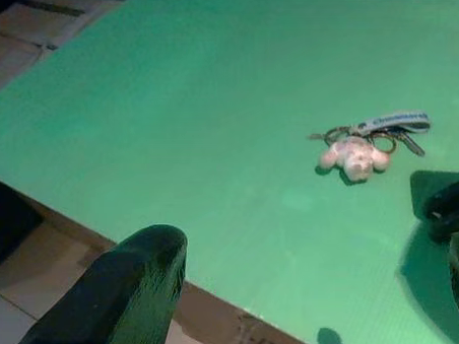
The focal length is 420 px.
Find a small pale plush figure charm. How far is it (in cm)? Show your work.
Pixel: (352, 153)
Edge pixels: (329, 148), (383, 170)
Apparent span = sqrt((383 - 329)**2 + (170 - 148)**2) = 58 px
Actual span ~ 4.5 cm
Depth = focal length * actual span / apparent span = 420 * 4.5 / 58 = 32.6 cm
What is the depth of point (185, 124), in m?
0.373
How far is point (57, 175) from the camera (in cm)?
34.8
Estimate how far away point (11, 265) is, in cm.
92.5
